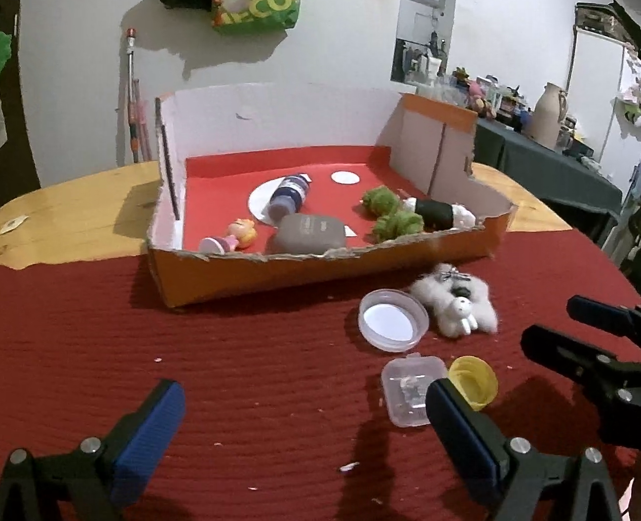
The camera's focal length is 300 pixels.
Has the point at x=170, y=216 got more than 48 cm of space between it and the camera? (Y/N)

N

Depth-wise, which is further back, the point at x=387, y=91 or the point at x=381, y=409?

The point at x=387, y=91

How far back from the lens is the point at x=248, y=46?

99.7 cm

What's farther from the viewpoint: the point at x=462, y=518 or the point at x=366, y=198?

The point at x=366, y=198

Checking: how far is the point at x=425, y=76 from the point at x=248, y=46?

80.4 cm

